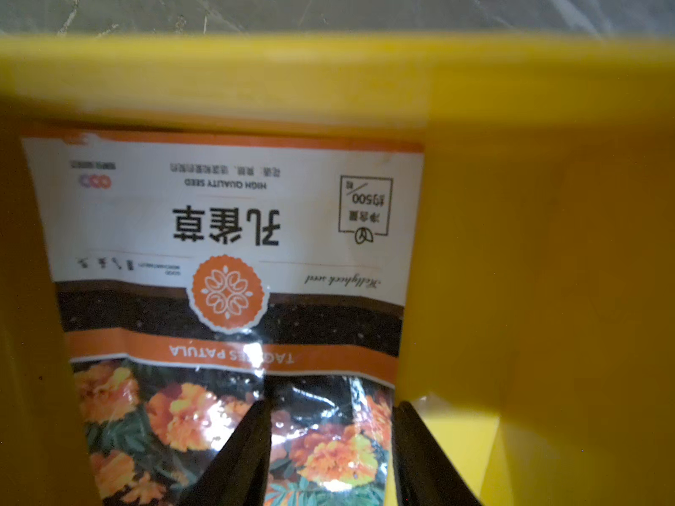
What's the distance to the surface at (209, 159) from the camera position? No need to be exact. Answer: 0.09 meters.
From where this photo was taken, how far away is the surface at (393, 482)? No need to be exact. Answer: 0.12 meters or so.
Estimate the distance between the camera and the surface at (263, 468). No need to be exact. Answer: It's about 0.09 meters away.
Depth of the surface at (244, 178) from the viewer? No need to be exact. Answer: It's 0.09 meters away.
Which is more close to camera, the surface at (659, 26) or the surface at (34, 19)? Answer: I'd say the surface at (659, 26).
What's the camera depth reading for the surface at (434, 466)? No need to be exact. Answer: Around 0.07 meters.
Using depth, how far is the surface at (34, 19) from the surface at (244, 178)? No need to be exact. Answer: That's roughly 0.20 meters.
